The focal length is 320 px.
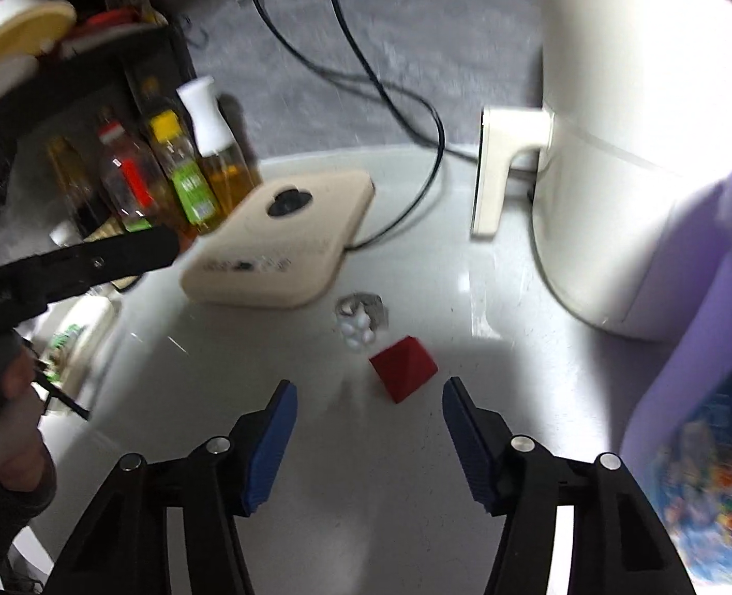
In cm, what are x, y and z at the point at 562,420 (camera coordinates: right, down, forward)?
(12.3, 7.7, 16.0)

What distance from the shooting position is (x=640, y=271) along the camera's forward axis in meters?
0.140

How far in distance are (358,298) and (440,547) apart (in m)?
0.164

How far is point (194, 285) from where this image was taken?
285mm

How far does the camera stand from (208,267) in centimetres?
30.0

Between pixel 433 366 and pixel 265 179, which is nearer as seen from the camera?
pixel 433 366

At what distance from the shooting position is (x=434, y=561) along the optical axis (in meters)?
0.122

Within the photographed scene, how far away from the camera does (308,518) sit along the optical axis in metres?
0.150

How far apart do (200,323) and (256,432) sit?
241mm

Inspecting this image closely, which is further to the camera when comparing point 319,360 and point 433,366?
point 319,360

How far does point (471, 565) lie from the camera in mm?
116

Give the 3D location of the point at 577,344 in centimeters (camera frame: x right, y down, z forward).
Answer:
(15.4, 3.4, 19.4)

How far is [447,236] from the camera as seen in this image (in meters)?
0.305

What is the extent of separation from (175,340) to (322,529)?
227mm

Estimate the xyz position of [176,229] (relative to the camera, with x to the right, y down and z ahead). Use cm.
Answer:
(-25.7, -9.2, 37.2)

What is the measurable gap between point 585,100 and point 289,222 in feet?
0.950

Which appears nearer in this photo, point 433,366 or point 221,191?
point 433,366

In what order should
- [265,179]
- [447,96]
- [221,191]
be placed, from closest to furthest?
[447,96], [221,191], [265,179]

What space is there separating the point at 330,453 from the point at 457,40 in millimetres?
395

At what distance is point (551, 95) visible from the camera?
166 mm

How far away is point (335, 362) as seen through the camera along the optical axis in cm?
22.6

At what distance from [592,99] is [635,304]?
0.435 ft

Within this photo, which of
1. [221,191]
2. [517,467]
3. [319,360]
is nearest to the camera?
[517,467]
